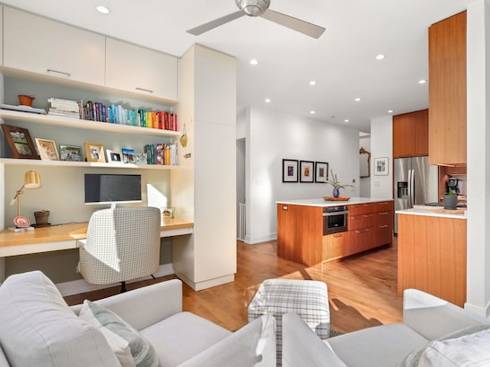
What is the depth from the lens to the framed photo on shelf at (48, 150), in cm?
255.1
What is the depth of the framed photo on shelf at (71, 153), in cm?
272.5
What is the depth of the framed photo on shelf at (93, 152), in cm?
284.4
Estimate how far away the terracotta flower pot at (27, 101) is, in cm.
239.5
